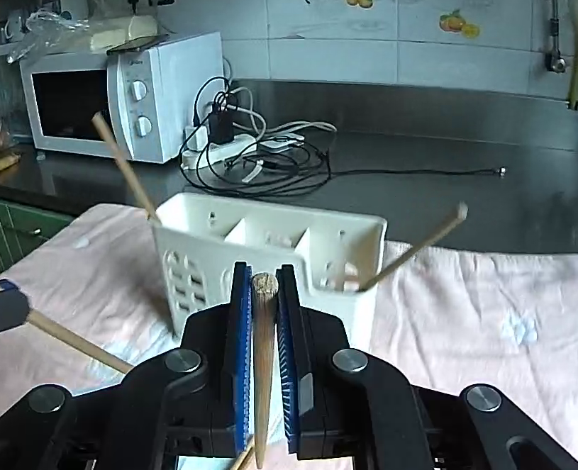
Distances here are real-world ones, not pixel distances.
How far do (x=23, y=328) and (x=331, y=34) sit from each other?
91.6 centimetres

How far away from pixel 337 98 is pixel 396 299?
695 millimetres

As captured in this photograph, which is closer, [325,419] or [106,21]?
[325,419]

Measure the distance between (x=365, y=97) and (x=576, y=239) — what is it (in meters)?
0.62

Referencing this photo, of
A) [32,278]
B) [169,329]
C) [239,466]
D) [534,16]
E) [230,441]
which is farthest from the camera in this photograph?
[534,16]

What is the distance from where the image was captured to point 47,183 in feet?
2.77

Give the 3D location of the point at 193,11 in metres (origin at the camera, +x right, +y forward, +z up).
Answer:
(-0.255, 1.045, 0.597)

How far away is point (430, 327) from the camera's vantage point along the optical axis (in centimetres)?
44.0

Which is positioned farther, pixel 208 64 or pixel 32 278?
pixel 208 64

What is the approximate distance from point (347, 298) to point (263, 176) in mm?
540

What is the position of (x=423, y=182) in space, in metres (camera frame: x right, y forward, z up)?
(0.252, 0.791, 0.093)

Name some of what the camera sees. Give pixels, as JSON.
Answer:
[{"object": "rack", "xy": [274, 260]}]

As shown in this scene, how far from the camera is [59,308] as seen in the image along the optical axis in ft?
1.53

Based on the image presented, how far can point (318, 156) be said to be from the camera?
0.92 meters

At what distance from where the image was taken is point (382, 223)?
0.35 m

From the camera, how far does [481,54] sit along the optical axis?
900mm

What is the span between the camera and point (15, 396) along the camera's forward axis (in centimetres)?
34.5

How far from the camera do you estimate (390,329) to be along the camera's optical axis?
1.453 feet
